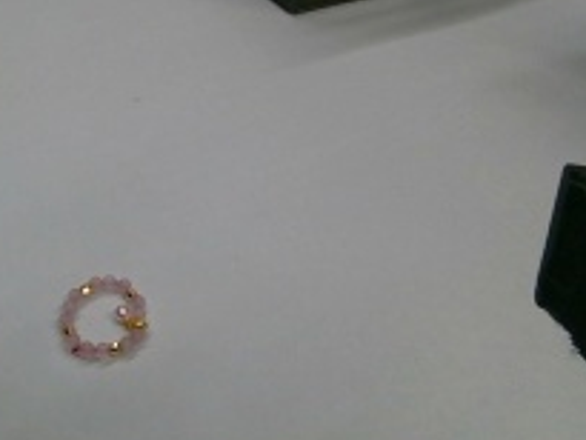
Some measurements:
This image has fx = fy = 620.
In this image, the depth of the point at 470,432 is roughly 195 mm.
From the viewpoint of this photo, the point at 275,387 is 184 mm away.
In the comparison between the point at 364,198 and the point at 455,141, the closer to the camera is the point at 364,198.
The point at 327,327 lies at roughly 205 mm from the camera.
